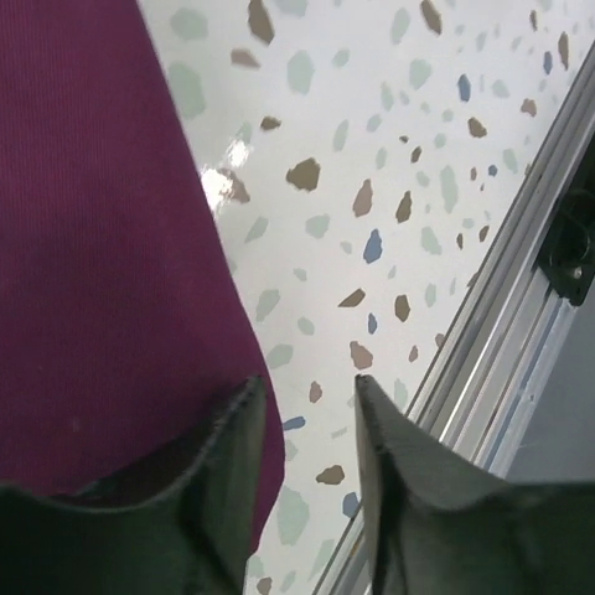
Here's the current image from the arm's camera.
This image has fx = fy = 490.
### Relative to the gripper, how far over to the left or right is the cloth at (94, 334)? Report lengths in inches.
Left 2.8 inches

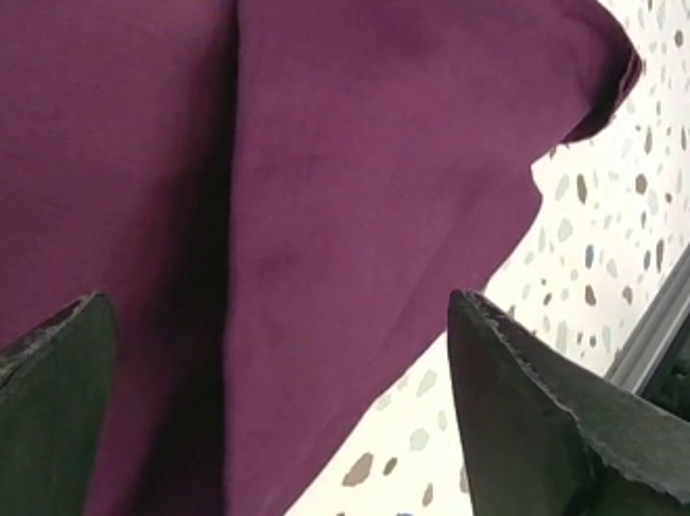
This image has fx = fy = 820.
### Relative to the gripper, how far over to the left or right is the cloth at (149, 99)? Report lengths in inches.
Left 1.4 inches

